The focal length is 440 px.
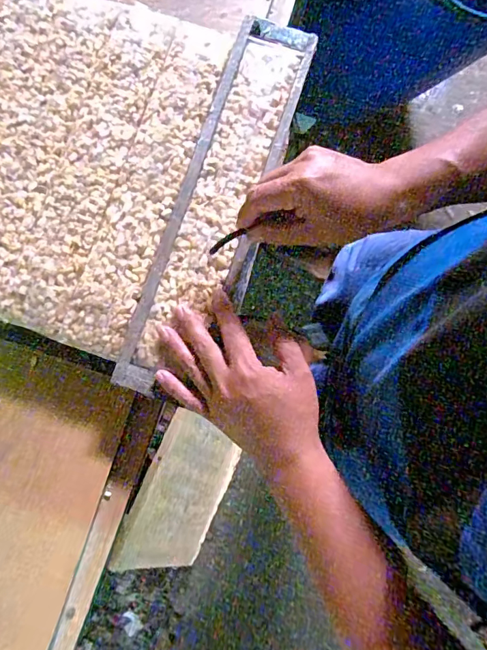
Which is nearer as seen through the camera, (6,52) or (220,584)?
(6,52)

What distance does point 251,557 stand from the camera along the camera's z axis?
52.38 inches

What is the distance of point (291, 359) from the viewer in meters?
0.402

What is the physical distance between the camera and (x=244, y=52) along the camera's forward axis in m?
0.447

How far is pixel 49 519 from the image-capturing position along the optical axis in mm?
463

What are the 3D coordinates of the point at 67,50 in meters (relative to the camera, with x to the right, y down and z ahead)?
(-0.192, -0.300, 0.425)

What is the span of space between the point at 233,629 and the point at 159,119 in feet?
4.512

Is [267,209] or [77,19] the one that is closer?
[267,209]

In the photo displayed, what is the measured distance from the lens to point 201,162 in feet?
1.436

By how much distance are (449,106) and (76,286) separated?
149.4cm

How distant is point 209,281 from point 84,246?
132 millimetres

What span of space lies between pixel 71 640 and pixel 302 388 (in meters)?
0.341

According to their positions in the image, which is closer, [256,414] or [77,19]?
[256,414]

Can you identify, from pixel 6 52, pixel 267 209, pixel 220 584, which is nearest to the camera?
pixel 267 209

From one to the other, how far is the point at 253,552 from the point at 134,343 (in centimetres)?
108.2

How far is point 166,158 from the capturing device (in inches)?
17.02

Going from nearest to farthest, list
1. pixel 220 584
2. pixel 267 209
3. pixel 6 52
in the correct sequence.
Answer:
pixel 267 209
pixel 6 52
pixel 220 584

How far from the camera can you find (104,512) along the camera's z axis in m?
0.480

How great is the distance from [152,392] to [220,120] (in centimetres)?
28.8

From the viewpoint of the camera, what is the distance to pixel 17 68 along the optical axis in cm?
42.1

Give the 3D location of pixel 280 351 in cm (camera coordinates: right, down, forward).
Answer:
(3.1, 1.9, 40.3)

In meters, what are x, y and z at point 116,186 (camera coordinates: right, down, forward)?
(-0.133, -0.146, 0.430)

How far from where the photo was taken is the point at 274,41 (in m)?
0.450
